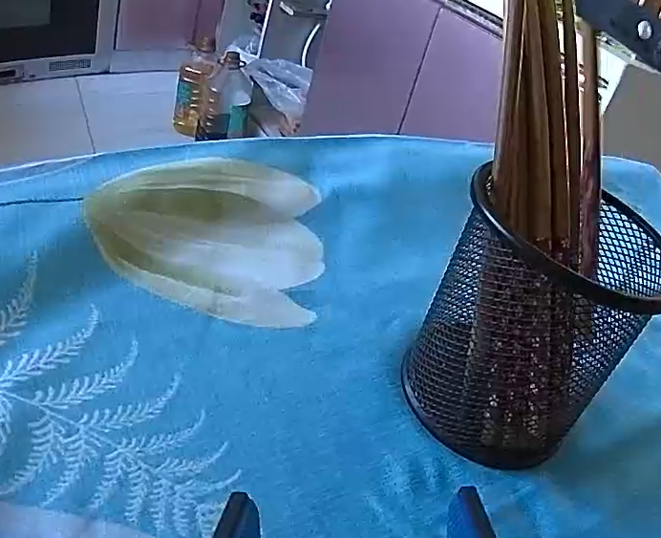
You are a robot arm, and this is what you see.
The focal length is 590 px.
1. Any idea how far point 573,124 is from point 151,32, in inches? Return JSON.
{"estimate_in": 91.2}
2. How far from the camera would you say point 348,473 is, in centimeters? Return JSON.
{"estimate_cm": 20.4}
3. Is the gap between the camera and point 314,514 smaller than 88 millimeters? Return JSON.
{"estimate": false}
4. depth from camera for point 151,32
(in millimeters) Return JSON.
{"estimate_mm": 2182}
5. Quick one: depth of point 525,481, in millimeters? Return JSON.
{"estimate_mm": 218}
